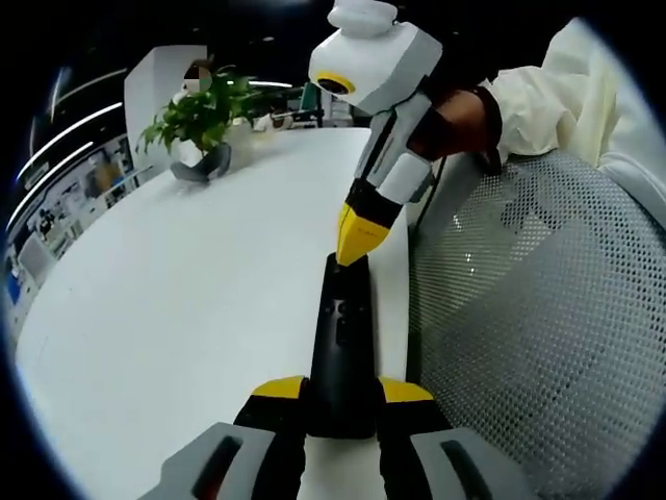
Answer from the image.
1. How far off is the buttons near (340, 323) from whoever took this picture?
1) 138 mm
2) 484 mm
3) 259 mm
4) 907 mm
1)
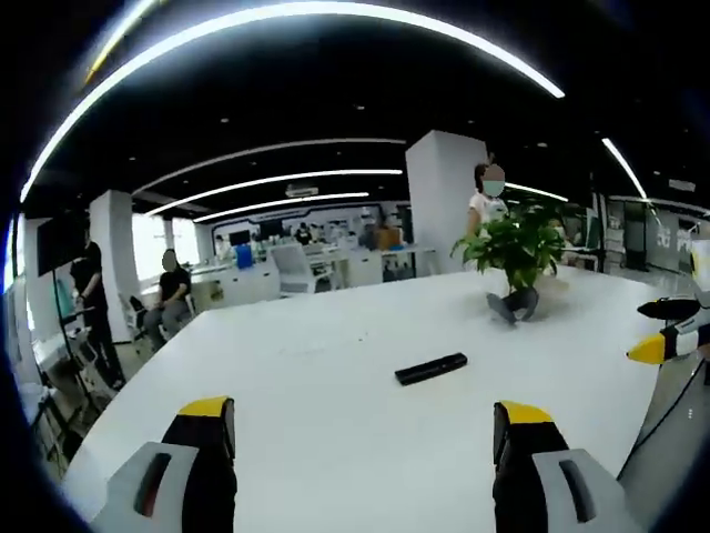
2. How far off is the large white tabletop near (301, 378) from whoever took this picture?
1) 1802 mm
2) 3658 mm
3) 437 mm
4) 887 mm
3)
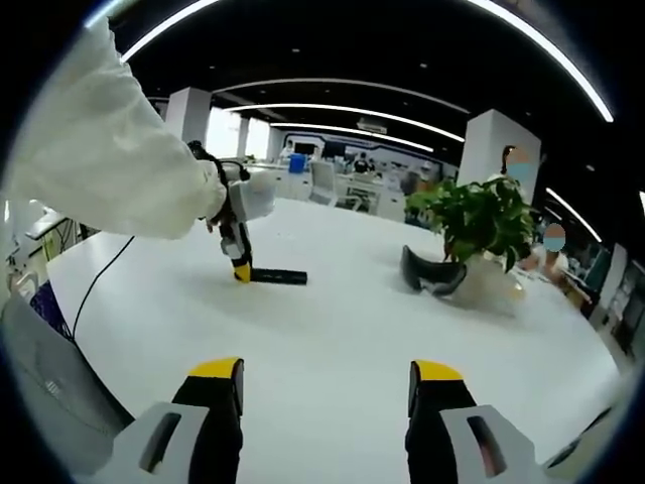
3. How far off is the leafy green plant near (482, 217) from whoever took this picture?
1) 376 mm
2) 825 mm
1)
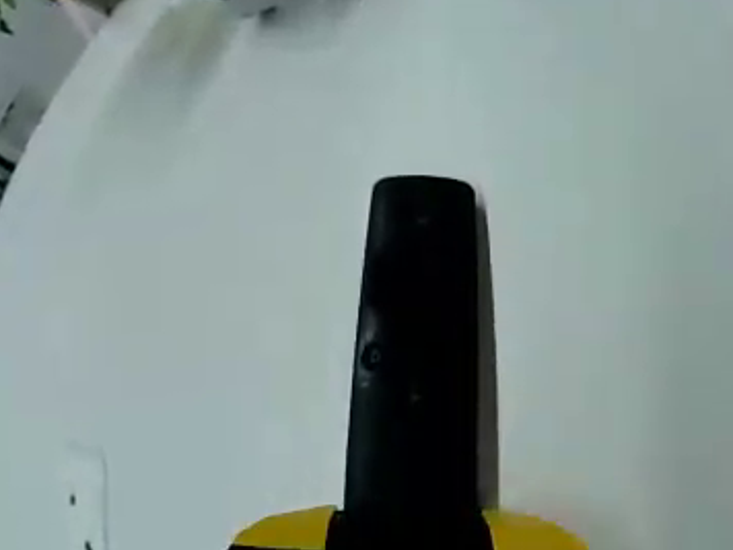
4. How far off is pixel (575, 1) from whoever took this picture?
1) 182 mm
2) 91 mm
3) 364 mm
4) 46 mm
1)
